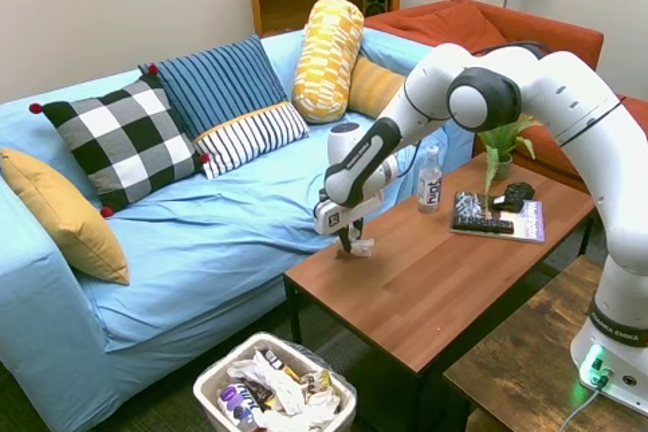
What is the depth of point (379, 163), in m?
1.036
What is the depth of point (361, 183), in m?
1.079
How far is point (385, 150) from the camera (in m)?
1.015
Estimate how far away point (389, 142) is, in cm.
100.3
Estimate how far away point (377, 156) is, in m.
1.029
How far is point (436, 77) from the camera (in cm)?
92.0
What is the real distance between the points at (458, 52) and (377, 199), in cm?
52.6
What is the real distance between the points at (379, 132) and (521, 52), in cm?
29.2
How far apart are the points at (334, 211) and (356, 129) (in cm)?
20.6
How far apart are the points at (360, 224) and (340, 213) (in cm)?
9.1
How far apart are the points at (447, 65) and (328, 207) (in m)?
0.485
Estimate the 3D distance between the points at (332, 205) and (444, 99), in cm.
43.4
